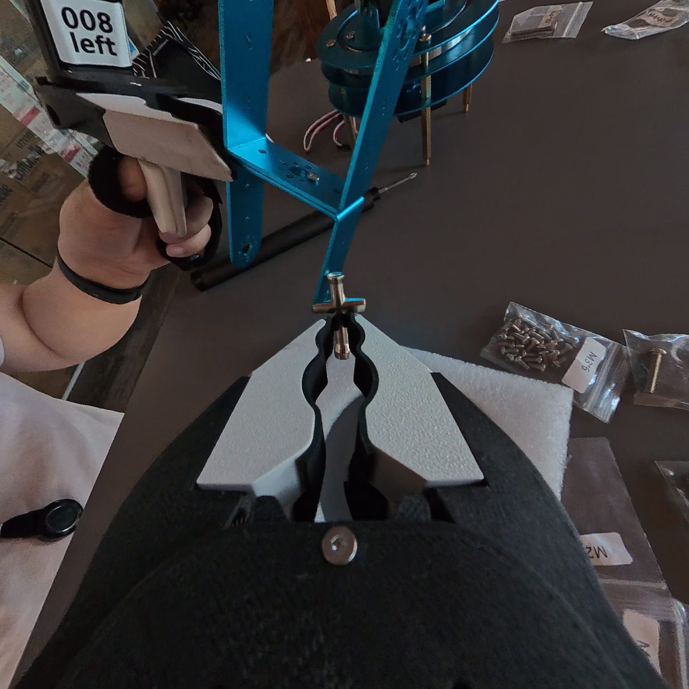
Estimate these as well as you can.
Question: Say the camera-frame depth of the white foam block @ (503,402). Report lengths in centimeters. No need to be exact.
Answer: The picture puts the white foam block @ (503,402) at a depth of 14 cm.

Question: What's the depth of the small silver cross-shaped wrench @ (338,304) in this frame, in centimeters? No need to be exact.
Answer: The distance between the camera and the small silver cross-shaped wrench @ (338,304) comes out to 13 cm.

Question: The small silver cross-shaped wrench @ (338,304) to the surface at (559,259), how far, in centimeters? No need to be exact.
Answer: A straight line from the small silver cross-shaped wrench @ (338,304) to the surface at (559,259) would be 14 cm long.

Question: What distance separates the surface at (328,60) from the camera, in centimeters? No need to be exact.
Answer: The surface at (328,60) lies at roughly 19 cm from the camera.

